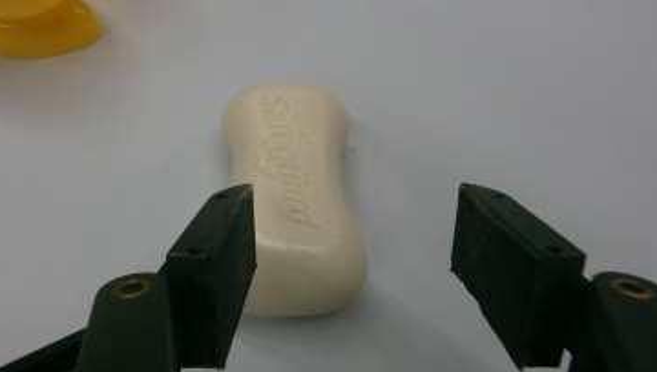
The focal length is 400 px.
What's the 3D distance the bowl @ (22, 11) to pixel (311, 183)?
14.3cm or so.
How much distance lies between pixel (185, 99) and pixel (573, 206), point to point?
Around 18.2cm, point to point.
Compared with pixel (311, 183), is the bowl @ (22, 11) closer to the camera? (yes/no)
No.
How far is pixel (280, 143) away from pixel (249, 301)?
Somewhere around 5.3cm.
